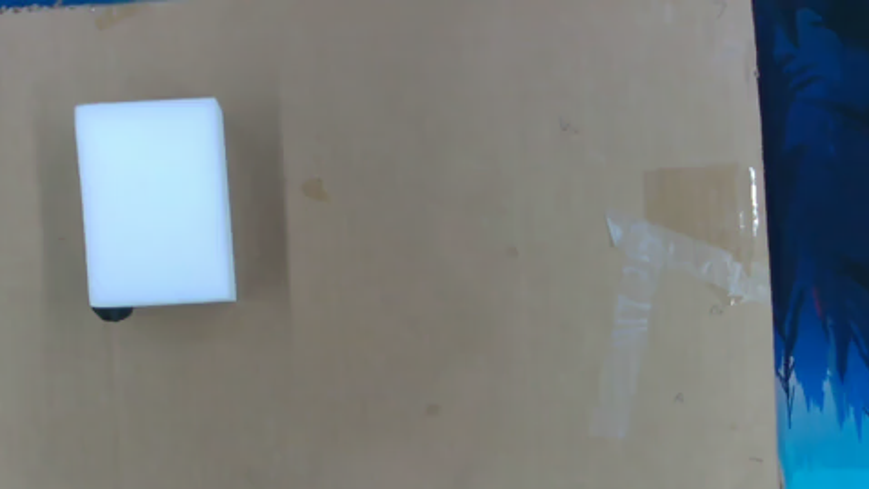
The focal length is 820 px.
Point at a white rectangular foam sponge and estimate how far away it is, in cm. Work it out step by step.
Pixel: (151, 144)
Edge pixels: (148, 102), (162, 303)
Size in pixels = √((162 − 148)² + (303 − 102)²) = 201 px
Real size ≈ 9.8 cm
Distance from the camera = focal length × real size / size in pixels = 820 × 9.8 / 201 = 40.0 cm
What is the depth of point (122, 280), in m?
0.40
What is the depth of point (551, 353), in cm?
44.1
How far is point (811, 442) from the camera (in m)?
0.45
